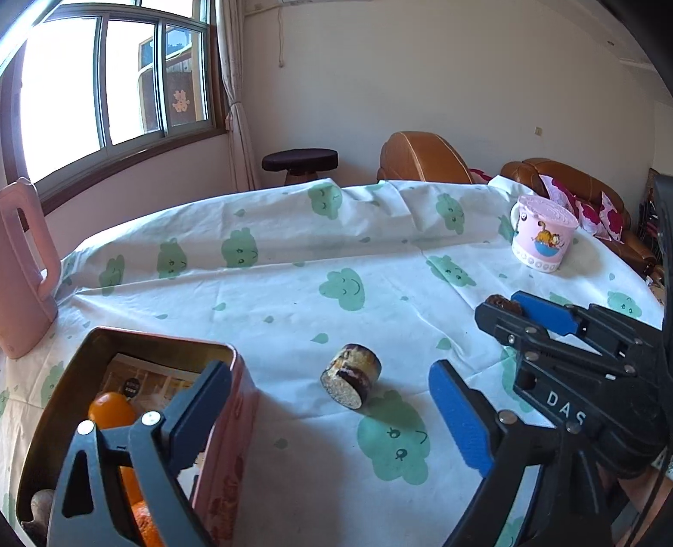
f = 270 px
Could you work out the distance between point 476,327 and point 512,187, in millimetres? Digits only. 355
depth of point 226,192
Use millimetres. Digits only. 2001
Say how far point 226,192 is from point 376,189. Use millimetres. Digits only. 1994
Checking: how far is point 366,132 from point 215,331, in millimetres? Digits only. 2316
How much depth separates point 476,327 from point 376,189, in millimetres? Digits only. 149
